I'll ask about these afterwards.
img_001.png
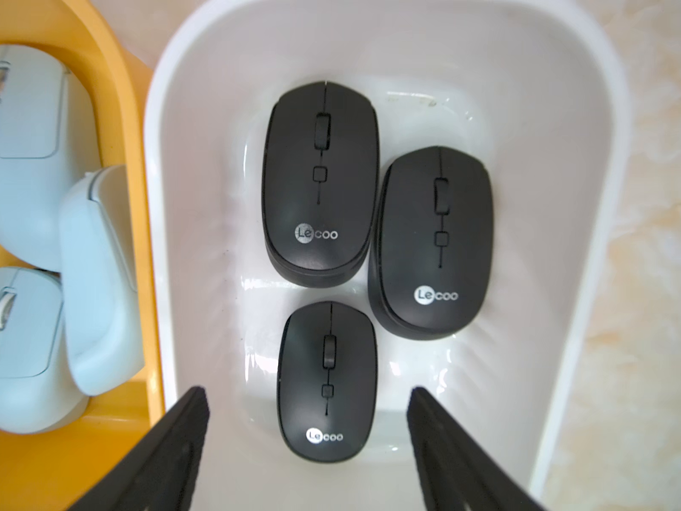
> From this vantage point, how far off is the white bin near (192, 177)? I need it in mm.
116 millimetres
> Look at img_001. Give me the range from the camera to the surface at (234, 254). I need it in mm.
161 millimetres
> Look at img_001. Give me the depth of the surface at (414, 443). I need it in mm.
99 millimetres
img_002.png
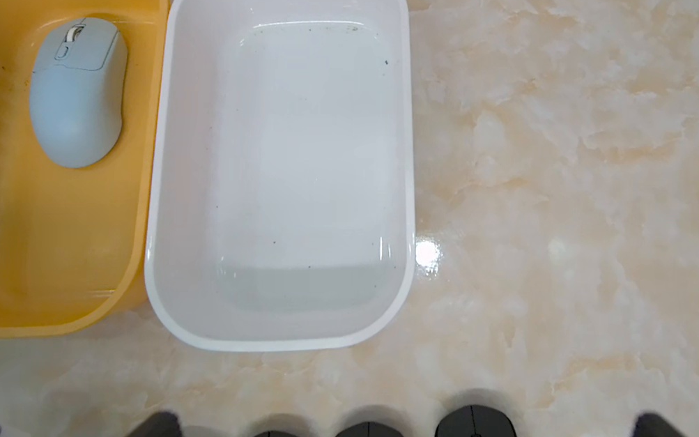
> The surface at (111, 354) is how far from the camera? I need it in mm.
364 millimetres
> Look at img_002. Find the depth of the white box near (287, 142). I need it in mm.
368 millimetres
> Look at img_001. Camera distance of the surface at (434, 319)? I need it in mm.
149 millimetres
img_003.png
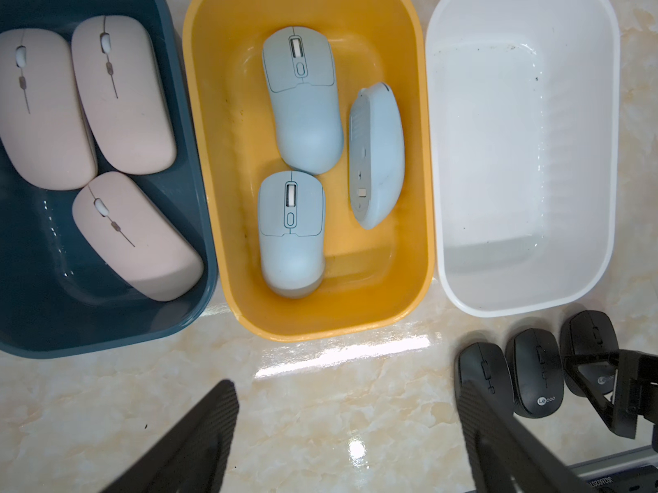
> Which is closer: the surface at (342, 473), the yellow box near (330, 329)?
the yellow box near (330, 329)
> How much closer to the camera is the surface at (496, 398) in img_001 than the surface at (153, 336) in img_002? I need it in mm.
203 millimetres
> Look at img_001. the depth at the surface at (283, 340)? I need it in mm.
160 millimetres
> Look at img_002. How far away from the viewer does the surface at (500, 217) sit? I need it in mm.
341 millimetres
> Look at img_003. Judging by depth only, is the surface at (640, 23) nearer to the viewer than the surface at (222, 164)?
no
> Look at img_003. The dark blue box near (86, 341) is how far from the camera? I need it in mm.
211 millimetres
